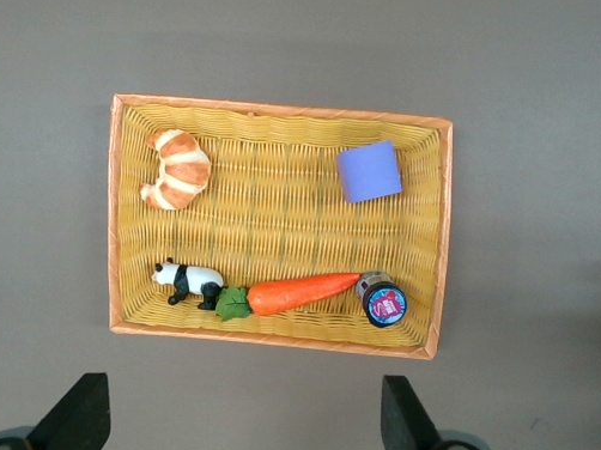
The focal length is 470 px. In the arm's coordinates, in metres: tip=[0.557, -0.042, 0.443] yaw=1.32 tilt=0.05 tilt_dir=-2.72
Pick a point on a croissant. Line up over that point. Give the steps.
Croissant: at (183, 168)
Going straight down, the gripper lands at: (276, 258)
Error right in the image ≈ -0.108 m
Error up in the image ≈ 0.114 m
Image right, in the arm's axes = (cos(yaw), sin(yaw)) = (cos(1.32), sin(1.32)) = (0.248, 0.969)
Image up, in the arm's axes = (-sin(yaw), cos(yaw)) = (-0.969, 0.248)
Move = error right × image right + error up × image up = -0.108 × (0.248, 0.969) + 0.114 × (-0.969, 0.248) = (-0.137, -0.076) m
New position = tip + move = (0.557, -0.042) + (-0.137, -0.076) = (0.420, -0.118) m
Distance to move = √((-0.137)² + (-0.076)²) = 0.157 m
Lined up to begin with (within 0.02 m)? 0.157 ≥ 0.02, so no
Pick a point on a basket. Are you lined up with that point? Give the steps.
Basket: at (272, 217)
Going straight down, the gripper lands at: (276, 258)
Error right in the image ≈ -0.005 m
Error up in the image ≈ 0.052 m
Image right, in the arm's axes = (cos(yaw), sin(yaw)) = (cos(1.32), sin(1.32)) = (0.248, 0.969)
Image up, in the arm's axes = (-sin(yaw), cos(yaw)) = (-0.969, 0.248)
Move = error right × image right + error up × image up = -0.005 × (0.248, 0.969) + 0.052 × (-0.969, 0.248) = (-0.052, 0.008) m
New position = tip + move = (0.557, -0.042) + (-0.052, 0.008) = (0.505, -0.034) m
Distance to move = √((-0.052)² + 0.008²) = 0.053 m
Lined up (within 0.02 m)? 0.053 ≥ 0.02, so no
